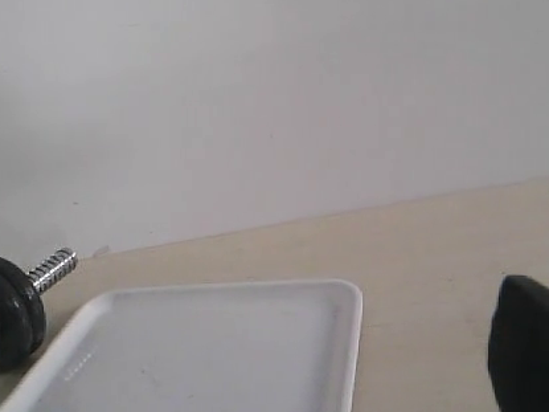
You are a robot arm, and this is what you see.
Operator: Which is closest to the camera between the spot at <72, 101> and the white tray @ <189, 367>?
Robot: white tray @ <189, 367>
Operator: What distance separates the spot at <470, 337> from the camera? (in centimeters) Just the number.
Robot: 49.2
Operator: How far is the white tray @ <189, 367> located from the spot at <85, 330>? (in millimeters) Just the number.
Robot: 132
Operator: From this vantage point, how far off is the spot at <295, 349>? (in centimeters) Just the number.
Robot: 51.6
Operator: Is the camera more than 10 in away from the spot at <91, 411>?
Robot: yes
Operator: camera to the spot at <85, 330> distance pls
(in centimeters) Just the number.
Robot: 59.8
